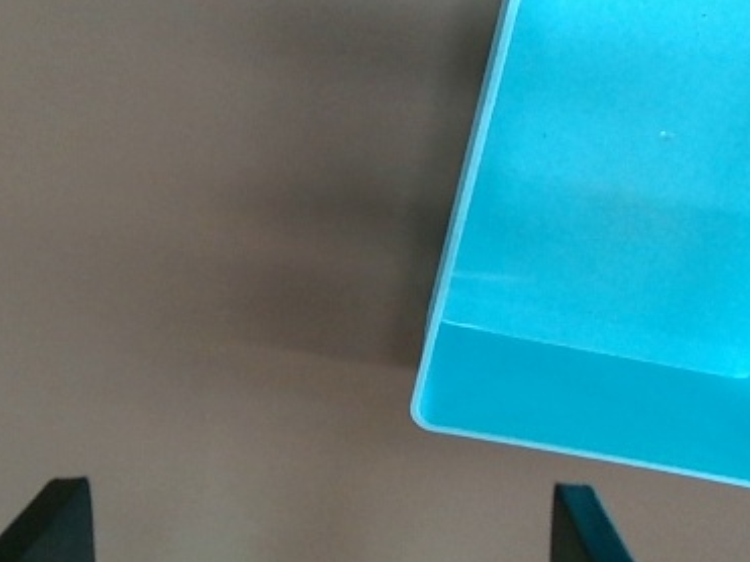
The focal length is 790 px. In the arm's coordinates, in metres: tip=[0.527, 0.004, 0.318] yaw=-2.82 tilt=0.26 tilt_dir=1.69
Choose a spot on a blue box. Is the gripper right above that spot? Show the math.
Blue box: pixel (742, 154)
Where the gripper would land: (386, 122)
Gap right in the picture: about 0.212 m
Gap up in the picture: about -0.018 m
Picture right, in the arm's axes = (cos(yaw), sin(yaw)) = (cos(-2.82), sin(-2.82)) = (-0.949, -0.316)
Picture up, in the arm's axes = (-sin(yaw), cos(yaw)) = (0.316, -0.949)
Move = gap right * picture right + gap up * picture up = 0.212 * (-0.949, -0.316) + (-0.018) * (0.316, -0.949) = (-0.207, -0.050) m
Goal = tip + move = (0.527, 0.004) + (-0.207, -0.050) = (0.320, -0.046) m
Distance to move = sqrt((-0.207)^2 + (-0.050)^2) = 0.213 m
Lined up (within 0.02 m)? 0.213 >= 0.02, so no
